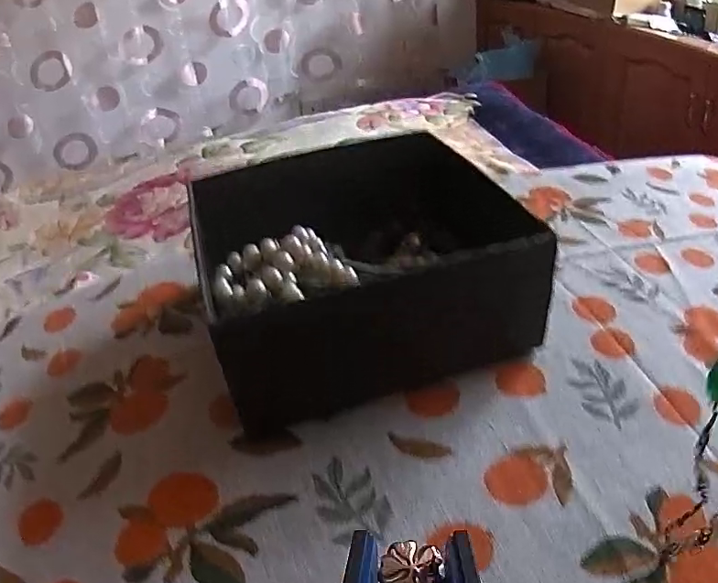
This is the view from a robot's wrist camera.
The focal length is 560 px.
how far away is the surface at (586, 219) from the camera in this shot
Round it. Answer: Depth: 0.3 metres.
Who is nearer to the camera, the surface at (117, 138) or the surface at (272, 520)? Answer: The surface at (272, 520) is nearer the lens.
From the camera, how far is the surface at (301, 102)? Round it. Answer: 2.1 metres, roughly.
Report the point-to-point distance between the surface at (294, 90) and the surface at (460, 407). Round it. Answer: Somewhere around 2.1 metres.
Which is closer to where the photo was taken from, the surface at (294, 90) or the surface at (460, 407)? Answer: It's the surface at (460, 407).
